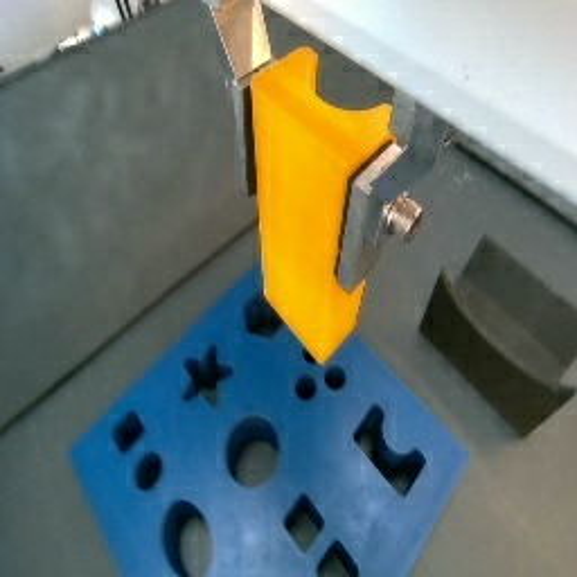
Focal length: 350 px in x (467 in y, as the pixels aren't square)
depth check: the surface at (318, 555) vs the surface at (48, 359), which is farther
Reply in plain English.
Answer: Checking the surface at (318, 555) against the surface at (48, 359), the farther from the camera turns out to be the surface at (48, 359).
between the surface at (55, 55) and the surface at (316, 190) which is further from camera
Reply in plain English.
Answer: Comparing the surface at (55, 55) with the surface at (316, 190), the object at greater depth is the surface at (55, 55).
Tell me whether the surface at (287, 510) is closer to the camera than the surface at (366, 152).
Answer: No.
Give the depth of the surface at (134, 481) relative to the camera. A rough figure will do. Reply in plain English.
Answer: From the lens, the surface at (134, 481) is about 11 inches away.
Kindly provide the distance between the surface at (55, 55) and the surface at (134, 481). A rough figure will do. Reply in plain English.
Answer: Going straight from the surface at (55, 55) to the surface at (134, 481) covers 13 inches.
Estimate how far the surface at (366, 152) lies from the surface at (318, 555) in the physical scene. A rough figure will do. Reply in plain English.
Answer: The distance of the surface at (318, 555) from the surface at (366, 152) is about 9 inches.
How far is the surface at (316, 190) to the surface at (287, 510)? A rough figure will do. Reply in plain English.
Answer: A straight line from the surface at (316, 190) to the surface at (287, 510) would be 8 inches long.
